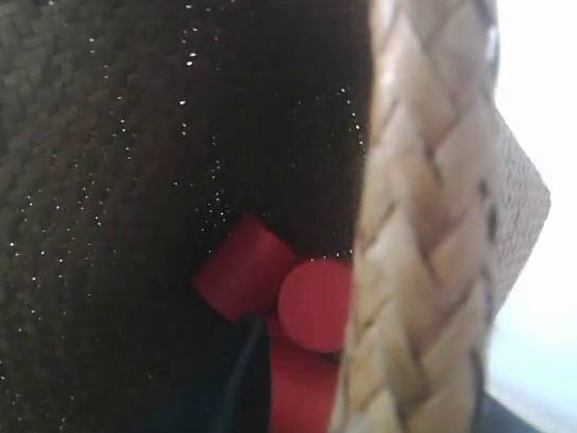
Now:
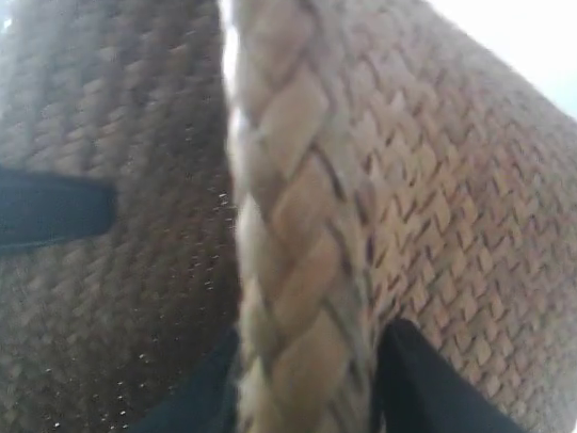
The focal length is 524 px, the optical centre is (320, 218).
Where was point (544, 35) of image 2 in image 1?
out of view
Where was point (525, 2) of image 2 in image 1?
out of view
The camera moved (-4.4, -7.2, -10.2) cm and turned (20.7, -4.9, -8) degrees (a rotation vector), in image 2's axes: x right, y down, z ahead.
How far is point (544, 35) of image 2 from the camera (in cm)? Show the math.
Same point in image 1: out of view, so can't triangulate
Estimated depth: about 93.8 cm
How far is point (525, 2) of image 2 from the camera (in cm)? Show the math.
Same point in image 1: out of view, so can't triangulate
Estimated depth: about 92.9 cm
